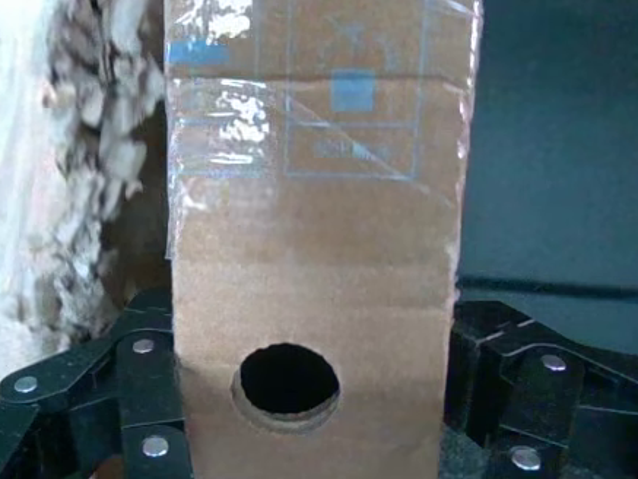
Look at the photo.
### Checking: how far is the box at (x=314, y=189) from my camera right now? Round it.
About 11 cm from the camera.

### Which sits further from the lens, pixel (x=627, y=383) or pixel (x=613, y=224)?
Farther: pixel (x=613, y=224)

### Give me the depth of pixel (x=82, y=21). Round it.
About 16 cm from the camera.

